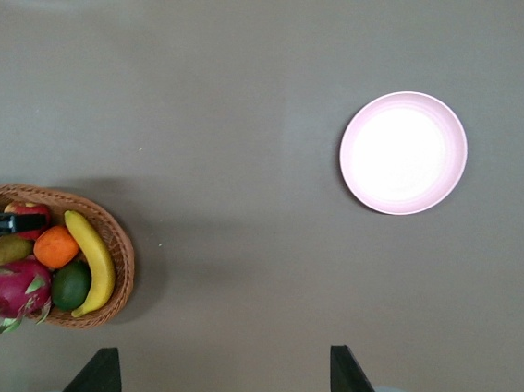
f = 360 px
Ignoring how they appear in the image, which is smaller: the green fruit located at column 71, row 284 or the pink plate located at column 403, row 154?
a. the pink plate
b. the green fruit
b. the green fruit

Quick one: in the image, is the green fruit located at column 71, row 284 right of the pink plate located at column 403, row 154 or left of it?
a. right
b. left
b. left

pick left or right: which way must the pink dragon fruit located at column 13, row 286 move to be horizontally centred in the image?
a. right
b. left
a. right

